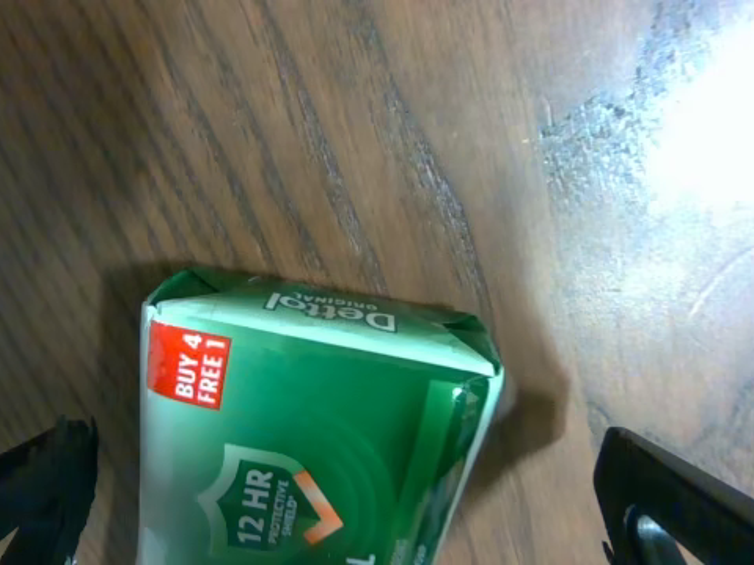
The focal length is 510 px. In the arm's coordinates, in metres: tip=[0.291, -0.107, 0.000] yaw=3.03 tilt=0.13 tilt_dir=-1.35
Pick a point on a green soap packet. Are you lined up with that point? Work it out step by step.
Green soap packet: pixel (322, 391)
Going straight down, the gripper lands at: (342, 467)
Offset right in the picture ≈ -0.003 m
Offset up in the picture ≈ 0.024 m
Picture right, in the arm's axes = (cos(yaw), sin(yaw)) = (cos(3.03), sin(3.03)) = (-0.994, 0.111)
Picture up, in the arm's axes = (-sin(yaw), cos(yaw)) = (-0.111, -0.994)
Move = offset right × picture right + offset up × picture up = -0.003 × (-0.994, 0.111) + 0.024 × (-0.111, -0.994) = (0.000, -0.024) m
Goal = tip + move = (0.291, -0.107) + (0.000, -0.024) = (0.291, -0.131) m
Length of the move = √(0.000² + (-0.024)²) = 0.024 m
Lined up (within 0.02 m)? 0.024 ≥ 0.02, so no
